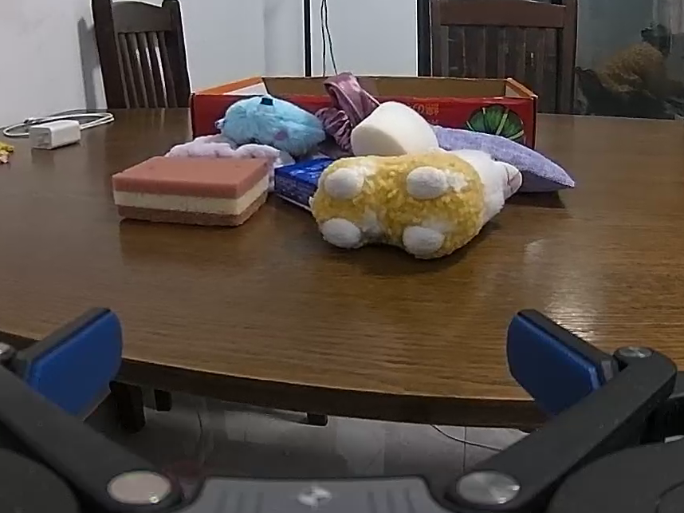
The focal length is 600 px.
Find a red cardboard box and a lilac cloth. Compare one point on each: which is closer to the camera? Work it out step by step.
Red cardboard box: pixel (485, 104), depth ≈ 50.6 cm
Lilac cloth: pixel (543, 176), depth ≈ 43.0 cm
Comparison: 43.0 < 50.6
Answer: lilac cloth
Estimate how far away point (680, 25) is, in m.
2.045
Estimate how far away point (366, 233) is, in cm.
34.6
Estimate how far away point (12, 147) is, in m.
0.704
